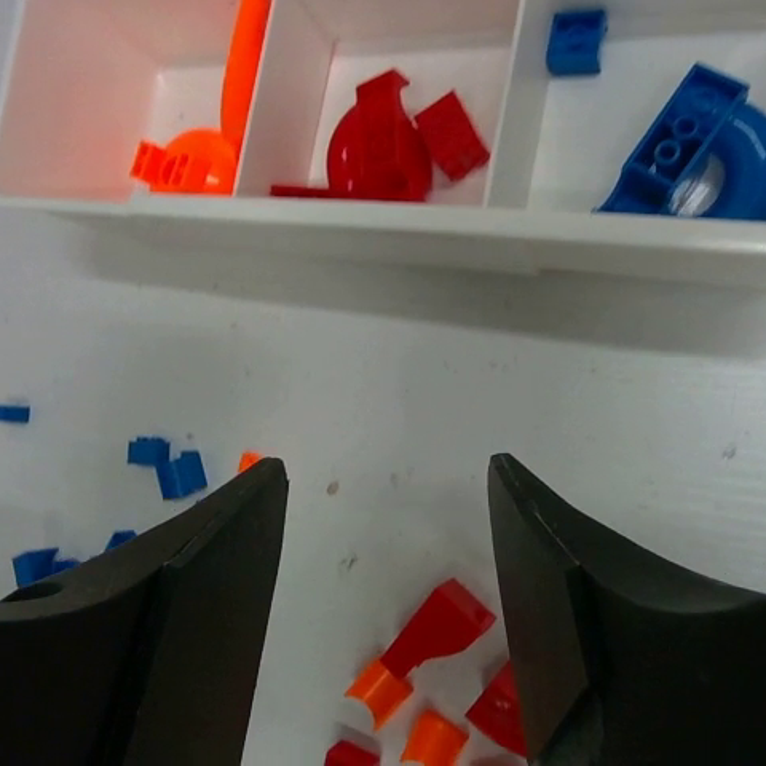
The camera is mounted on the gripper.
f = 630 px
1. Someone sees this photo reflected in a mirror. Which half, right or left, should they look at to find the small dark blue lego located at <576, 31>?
Left
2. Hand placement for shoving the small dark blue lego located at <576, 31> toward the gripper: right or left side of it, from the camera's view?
Right
